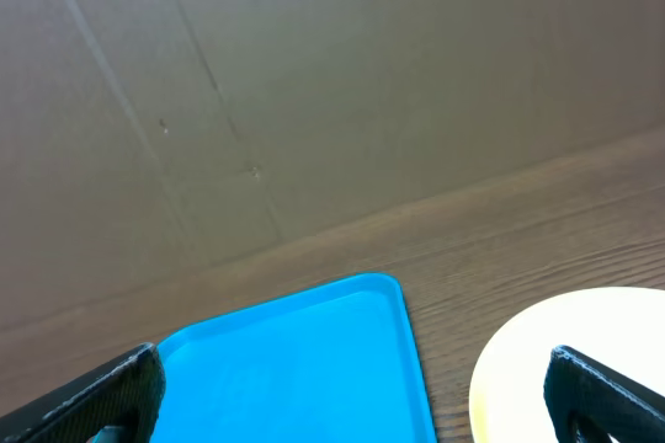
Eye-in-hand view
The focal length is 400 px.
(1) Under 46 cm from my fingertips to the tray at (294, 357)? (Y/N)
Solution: Y.
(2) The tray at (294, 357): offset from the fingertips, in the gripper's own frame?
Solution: Left by 5.8 cm, down by 21.3 cm, forward by 22.7 cm.
